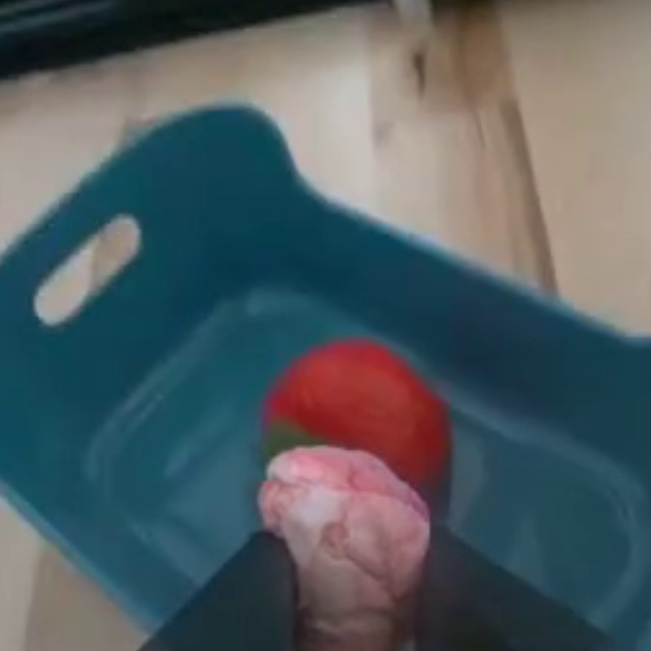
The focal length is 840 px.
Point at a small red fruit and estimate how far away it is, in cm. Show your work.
Location: (351, 400)
Edge pixels: (275, 388), (450, 431)
Apparent size = √((450 - 275)² + (431 - 388)²) = 180 px
True size ≈ 4.0 cm
Depth = focal length × true size / apparent size = 840 × 4.0 / 180 = 18.7 cm
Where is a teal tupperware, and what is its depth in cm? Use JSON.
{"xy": [626, 433], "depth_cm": 17.7}
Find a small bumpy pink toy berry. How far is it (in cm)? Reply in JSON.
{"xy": [346, 513], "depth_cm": 10.6}
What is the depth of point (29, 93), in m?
0.33
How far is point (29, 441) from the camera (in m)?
0.20
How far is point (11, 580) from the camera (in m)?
0.21
